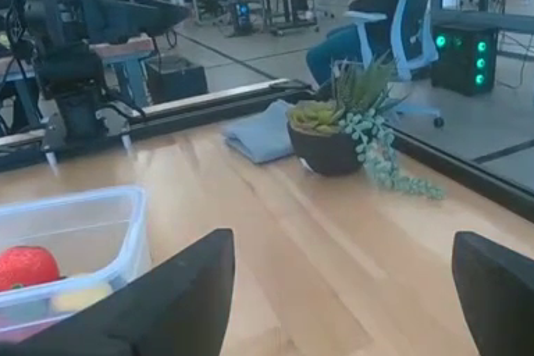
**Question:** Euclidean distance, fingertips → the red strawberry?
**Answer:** 29.0 centimetres.

